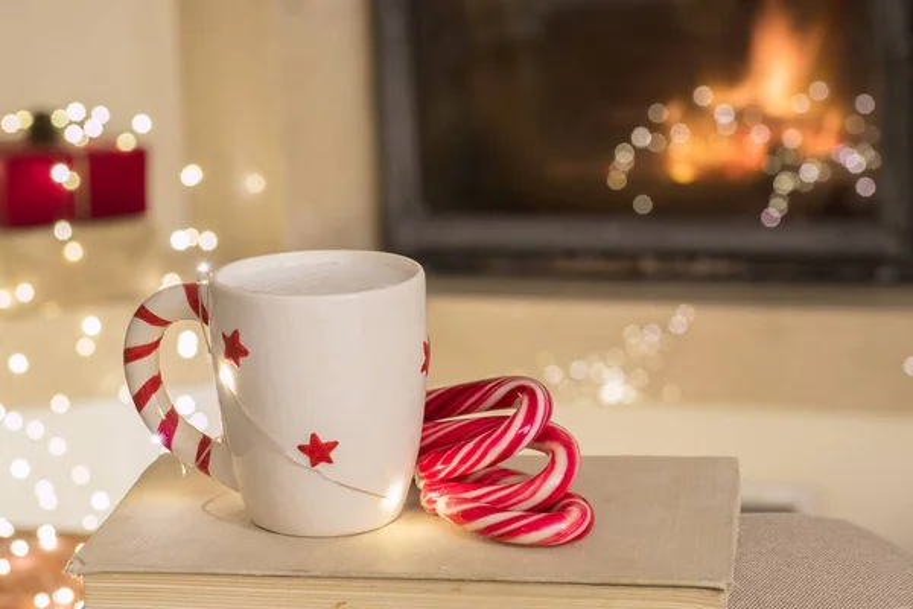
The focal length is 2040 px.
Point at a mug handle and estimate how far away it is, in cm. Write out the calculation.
Pixel: (154, 387)
Edges: (149, 297), (203, 472)
Span in pixels = √((203 - 149)² + (472 - 297)²) = 183 px
Actual span ≈ 7.4 cm
Depth = focal length × actual span / span in pixels = 2040 × 7.4 / 183 = 82.5 cm
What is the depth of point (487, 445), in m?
0.809
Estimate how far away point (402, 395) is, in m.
0.794
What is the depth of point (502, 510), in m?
0.787
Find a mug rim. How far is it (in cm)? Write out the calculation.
Pixel: (317, 255)
Edges: (210, 276), (423, 268)
Span in pixels = √((423 - 210)² + (276 - 268)²) = 213 px
Actual span ≈ 8.5 cm
Depth = focal length × actual span / span in pixels = 2040 × 8.5 / 213 = 81.4 cm
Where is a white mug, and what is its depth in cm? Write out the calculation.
Pixel: (299, 385)
Edges: (207, 282), (402, 504)
Span in pixels = √((402 - 207)² + (504 - 282)²) = 295 px
Actual span ≈ 11.4 cm
Depth = focal length × actual span / span in pixels = 2040 × 11.4 / 295 = 78.8 cm
